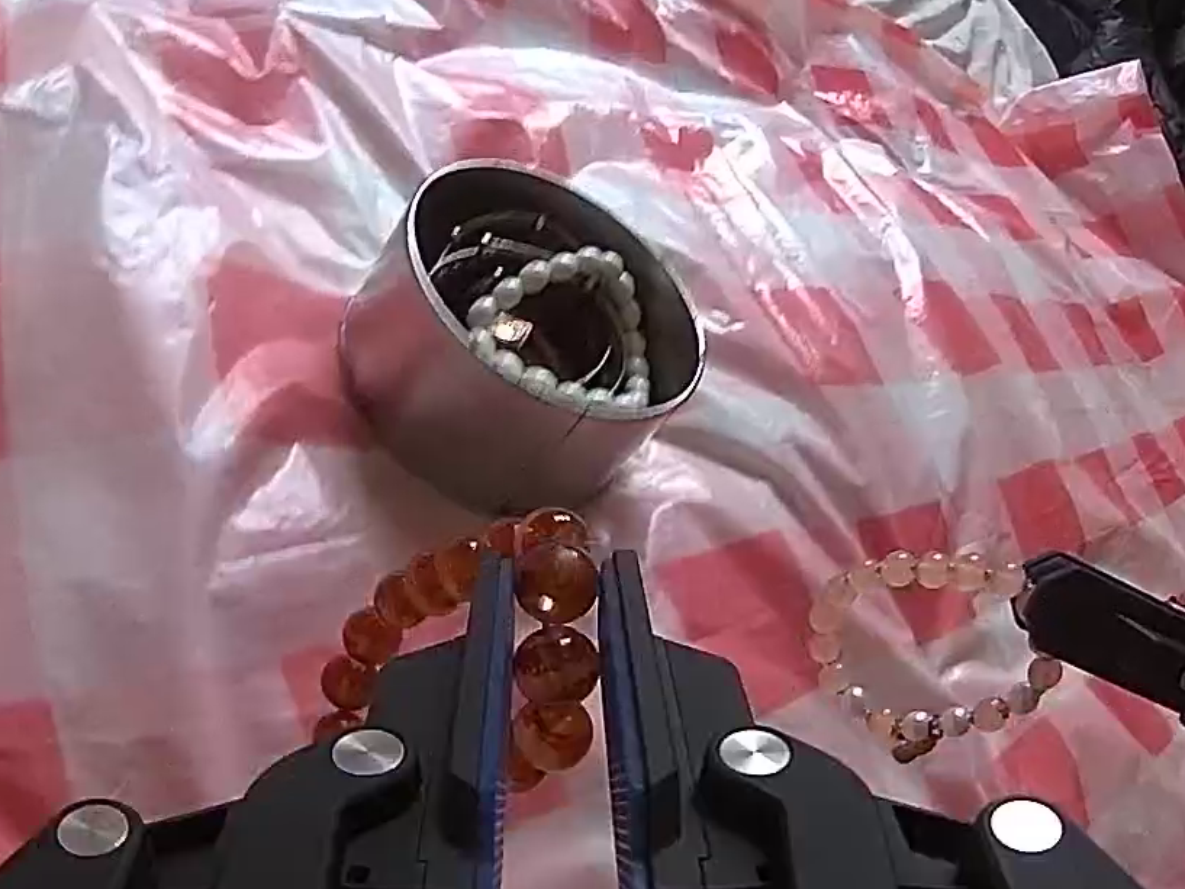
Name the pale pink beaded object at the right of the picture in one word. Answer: Bracelet
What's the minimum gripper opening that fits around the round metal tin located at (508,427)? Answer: 86 millimeters
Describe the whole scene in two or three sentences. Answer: A black gripper holds a bracelet of amber-brown beads above a shiny, wrinkled red and white checked plastic cloth. Just beyond it stands a round metal container with a white beaded bracelet and other items inside. On the right, a second dark tool holds a bracelet of pale pink beads.
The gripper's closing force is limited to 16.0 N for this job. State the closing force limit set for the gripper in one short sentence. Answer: The gripper's closing force limit is 16.0 N.
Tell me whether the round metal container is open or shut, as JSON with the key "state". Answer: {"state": "open"}
